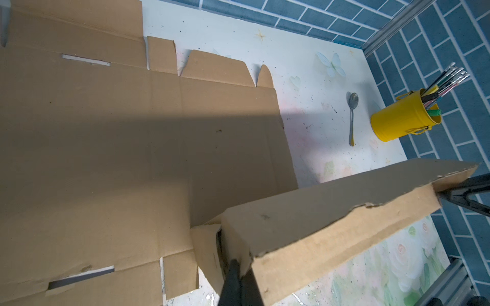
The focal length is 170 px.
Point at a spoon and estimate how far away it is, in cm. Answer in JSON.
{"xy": [352, 116], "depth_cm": 49.4}
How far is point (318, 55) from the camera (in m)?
0.508
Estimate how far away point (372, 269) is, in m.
0.379
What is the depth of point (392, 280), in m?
0.395
